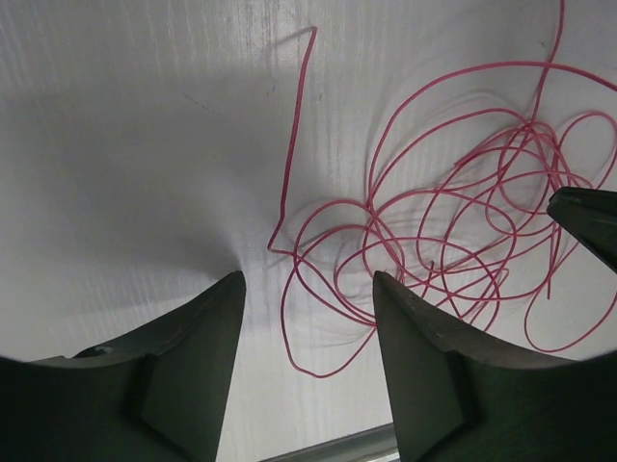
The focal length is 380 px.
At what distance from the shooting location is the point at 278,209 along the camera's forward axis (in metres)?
0.138

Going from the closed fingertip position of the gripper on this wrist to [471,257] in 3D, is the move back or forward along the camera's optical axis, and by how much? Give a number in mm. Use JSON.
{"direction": "forward", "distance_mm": 29}

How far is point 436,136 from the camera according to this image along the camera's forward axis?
13.8 centimetres

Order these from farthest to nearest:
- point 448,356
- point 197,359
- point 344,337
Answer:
point 344,337 > point 197,359 > point 448,356

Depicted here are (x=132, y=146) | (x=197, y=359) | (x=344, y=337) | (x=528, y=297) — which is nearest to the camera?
(x=197, y=359)

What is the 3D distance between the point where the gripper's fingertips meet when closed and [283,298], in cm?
1.6

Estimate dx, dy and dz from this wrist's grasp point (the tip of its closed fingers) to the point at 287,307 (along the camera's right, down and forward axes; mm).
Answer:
(-4, 13, 16)

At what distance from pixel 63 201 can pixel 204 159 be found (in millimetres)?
46

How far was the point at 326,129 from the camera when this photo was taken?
4.97 inches

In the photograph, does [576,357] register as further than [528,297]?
Yes

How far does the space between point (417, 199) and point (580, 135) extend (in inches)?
3.05

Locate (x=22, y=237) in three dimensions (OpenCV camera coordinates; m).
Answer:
(-0.089, -0.001, 0.120)

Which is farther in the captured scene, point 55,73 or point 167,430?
point 55,73

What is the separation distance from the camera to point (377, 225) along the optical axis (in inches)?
5.93

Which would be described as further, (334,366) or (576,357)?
(576,357)

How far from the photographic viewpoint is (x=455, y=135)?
0.139 metres

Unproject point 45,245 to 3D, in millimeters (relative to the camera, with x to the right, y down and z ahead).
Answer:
(-84, 2, 123)

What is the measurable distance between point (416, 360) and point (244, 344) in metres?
0.099

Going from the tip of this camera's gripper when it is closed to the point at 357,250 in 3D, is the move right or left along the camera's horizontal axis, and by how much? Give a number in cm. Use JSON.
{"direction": "right", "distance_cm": 2.6}

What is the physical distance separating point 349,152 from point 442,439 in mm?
94

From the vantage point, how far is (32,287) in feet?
0.425

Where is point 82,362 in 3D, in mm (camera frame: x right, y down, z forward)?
(-36, 20, 62)

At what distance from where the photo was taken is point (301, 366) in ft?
0.621

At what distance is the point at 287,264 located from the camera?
15.3 cm

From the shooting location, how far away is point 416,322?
9.0 centimetres

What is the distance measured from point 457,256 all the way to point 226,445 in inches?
6.40

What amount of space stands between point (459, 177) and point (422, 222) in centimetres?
2.4
